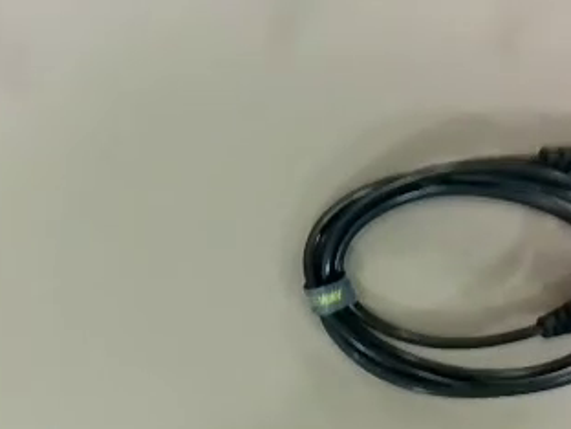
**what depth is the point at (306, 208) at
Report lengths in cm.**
29.9 centimetres.

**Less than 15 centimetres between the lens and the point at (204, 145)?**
No.

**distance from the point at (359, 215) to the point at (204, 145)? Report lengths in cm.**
7.4 centimetres.

